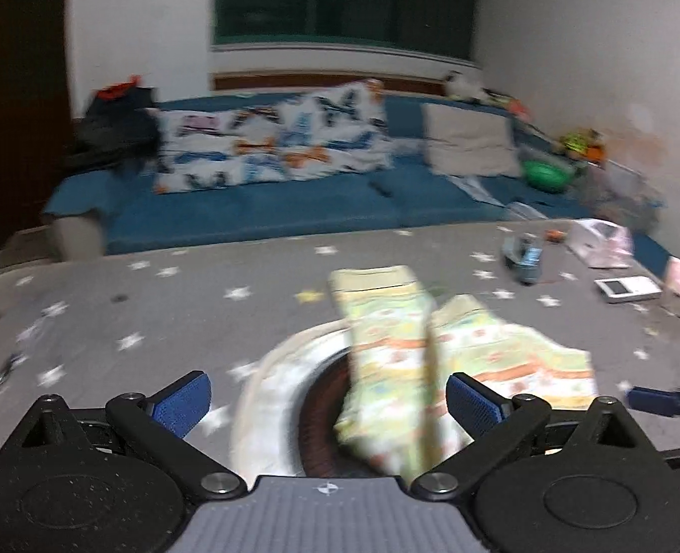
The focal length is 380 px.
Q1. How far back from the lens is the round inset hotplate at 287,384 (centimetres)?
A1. 32.6 cm.

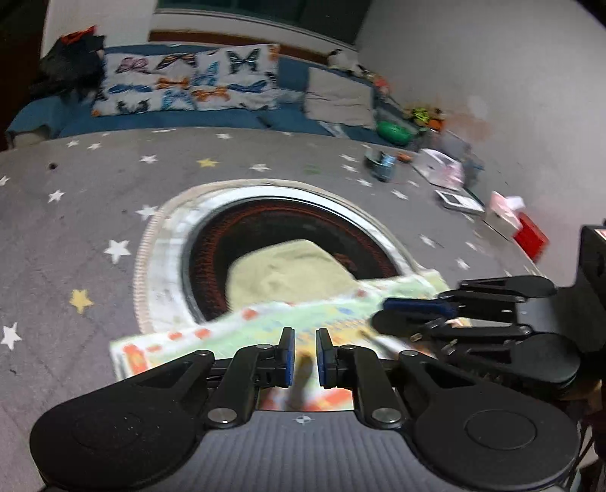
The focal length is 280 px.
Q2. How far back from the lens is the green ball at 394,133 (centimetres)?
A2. 181.3 cm.

